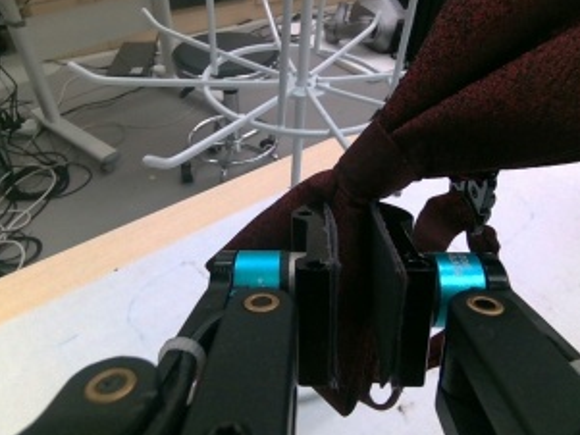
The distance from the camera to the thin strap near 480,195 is 0.1 m.
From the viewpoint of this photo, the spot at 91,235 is 1.4 m away.
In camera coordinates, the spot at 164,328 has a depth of 0.3 m.
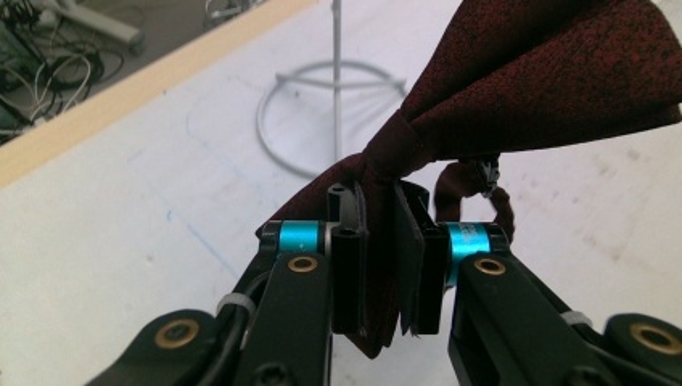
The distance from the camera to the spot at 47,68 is 1.3 m.
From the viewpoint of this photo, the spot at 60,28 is 1.5 m away.
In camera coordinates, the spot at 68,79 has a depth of 1.3 m.
